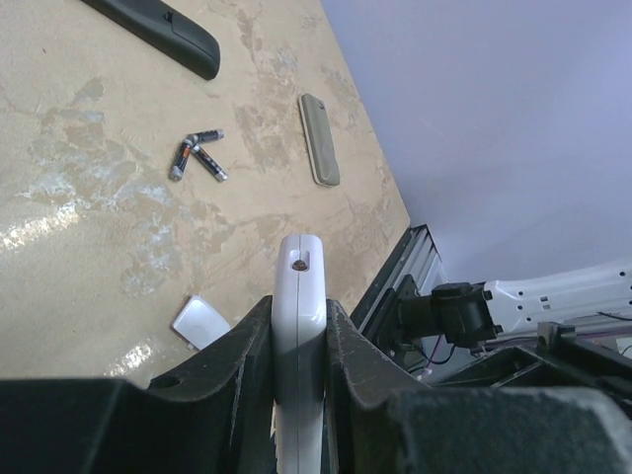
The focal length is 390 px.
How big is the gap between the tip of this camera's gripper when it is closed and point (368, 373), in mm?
74

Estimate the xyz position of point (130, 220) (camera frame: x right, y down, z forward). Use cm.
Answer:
(-14.6, -1.5, 29.2)

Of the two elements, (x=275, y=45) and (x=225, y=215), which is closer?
(x=225, y=215)

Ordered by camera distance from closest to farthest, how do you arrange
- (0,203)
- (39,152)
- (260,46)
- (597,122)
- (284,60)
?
(0,203) < (39,152) < (260,46) < (284,60) < (597,122)

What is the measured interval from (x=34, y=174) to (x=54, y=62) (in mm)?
91

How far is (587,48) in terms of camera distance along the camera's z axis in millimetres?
601

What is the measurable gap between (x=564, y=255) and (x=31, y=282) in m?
0.823

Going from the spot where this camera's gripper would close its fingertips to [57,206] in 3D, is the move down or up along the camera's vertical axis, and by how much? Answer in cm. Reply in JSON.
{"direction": "up", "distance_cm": 4.6}

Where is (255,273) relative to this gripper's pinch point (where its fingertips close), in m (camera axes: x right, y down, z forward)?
(-0.059, 0.009, 0.240)

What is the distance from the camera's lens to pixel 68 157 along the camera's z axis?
266 mm

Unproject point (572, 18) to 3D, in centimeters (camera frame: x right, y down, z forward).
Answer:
(39.0, -34.6, 59.4)

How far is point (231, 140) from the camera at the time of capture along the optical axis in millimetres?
408

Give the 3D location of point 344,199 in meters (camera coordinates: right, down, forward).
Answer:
(0.033, -0.061, 0.583)

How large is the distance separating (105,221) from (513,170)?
2.265ft

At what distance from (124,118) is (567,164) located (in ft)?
2.298

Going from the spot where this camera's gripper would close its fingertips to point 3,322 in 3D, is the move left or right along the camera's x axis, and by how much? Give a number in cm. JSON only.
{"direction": "left", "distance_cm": 17.1}

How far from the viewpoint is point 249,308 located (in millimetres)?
371

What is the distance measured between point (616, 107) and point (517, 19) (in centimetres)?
21.4

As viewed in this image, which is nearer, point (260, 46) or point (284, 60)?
point (260, 46)

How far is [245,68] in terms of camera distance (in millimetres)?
461

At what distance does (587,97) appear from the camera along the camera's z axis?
2.050 ft

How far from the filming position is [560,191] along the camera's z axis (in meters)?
0.699

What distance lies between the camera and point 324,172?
523 mm

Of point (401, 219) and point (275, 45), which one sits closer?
point (275, 45)

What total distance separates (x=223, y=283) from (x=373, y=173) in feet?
1.413

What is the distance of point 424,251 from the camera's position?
80.0 cm

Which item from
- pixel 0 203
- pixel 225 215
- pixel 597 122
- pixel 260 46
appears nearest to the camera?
pixel 0 203
